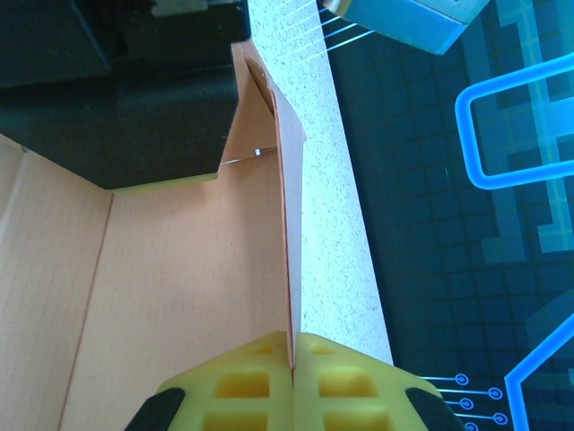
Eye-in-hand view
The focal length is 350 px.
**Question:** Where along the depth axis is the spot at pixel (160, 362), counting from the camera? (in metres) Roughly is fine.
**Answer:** ~0.12 meters

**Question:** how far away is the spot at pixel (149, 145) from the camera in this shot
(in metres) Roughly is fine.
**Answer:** ~0.09 meters

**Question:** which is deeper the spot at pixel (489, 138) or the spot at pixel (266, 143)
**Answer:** the spot at pixel (489, 138)

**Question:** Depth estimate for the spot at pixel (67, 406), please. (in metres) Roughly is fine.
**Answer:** ~0.13 meters

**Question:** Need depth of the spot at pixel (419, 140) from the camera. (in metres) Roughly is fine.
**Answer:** ~0.47 meters

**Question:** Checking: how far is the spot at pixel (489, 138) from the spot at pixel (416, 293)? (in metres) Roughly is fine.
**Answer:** ~0.23 meters

